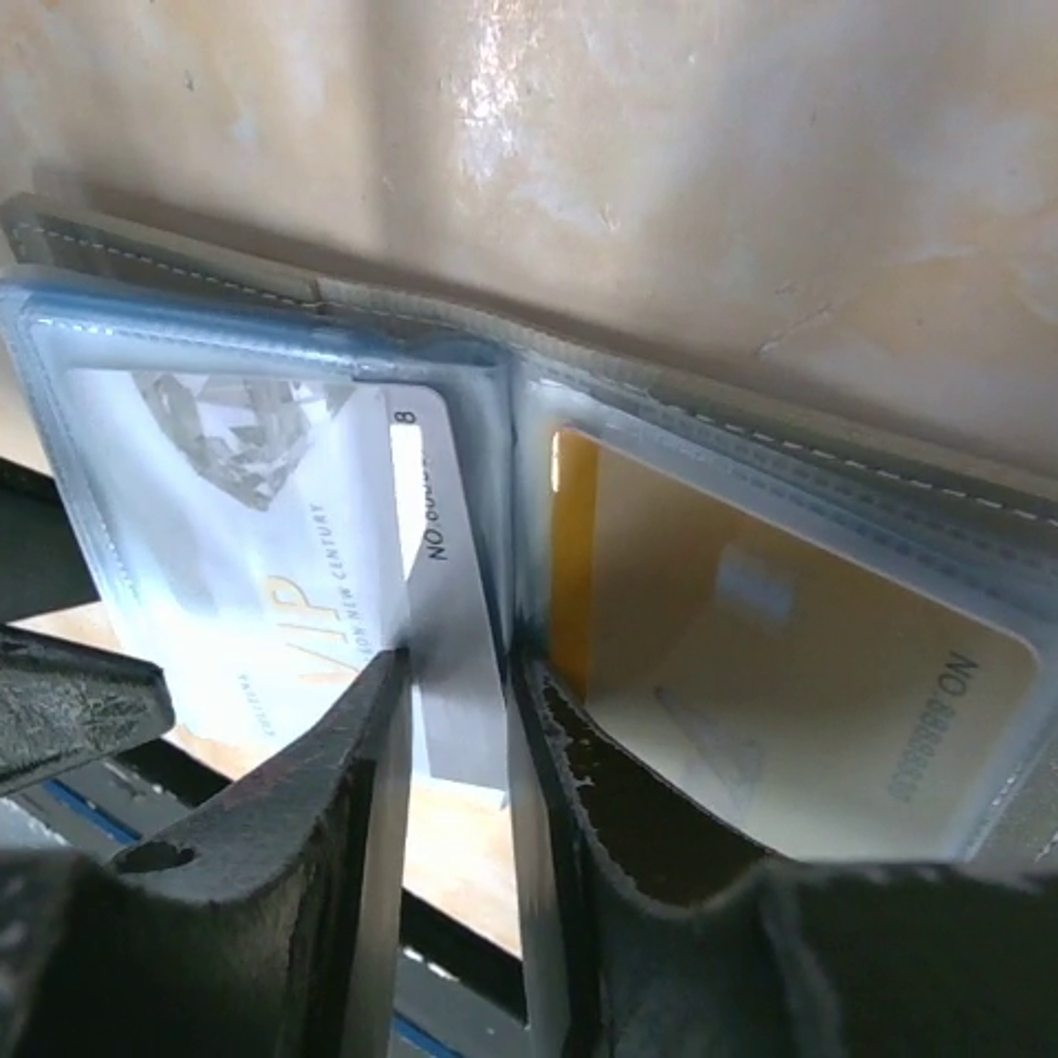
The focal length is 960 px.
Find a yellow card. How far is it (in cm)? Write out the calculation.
Pixel: (805, 688)
Endpoints: (554, 583), (992, 789)
Span in the image = √((992 - 554)² + (789 - 583)²) = 484 px
Actual span ≈ 5.7 cm
Distance from the camera = focal length · actual span / span in the image = 960 · 5.7 / 484 = 11.3 cm
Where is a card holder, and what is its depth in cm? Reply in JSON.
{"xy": [858, 530], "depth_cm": 9.8}
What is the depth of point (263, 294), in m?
0.131
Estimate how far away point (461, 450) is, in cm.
11.5
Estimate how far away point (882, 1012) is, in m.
0.030
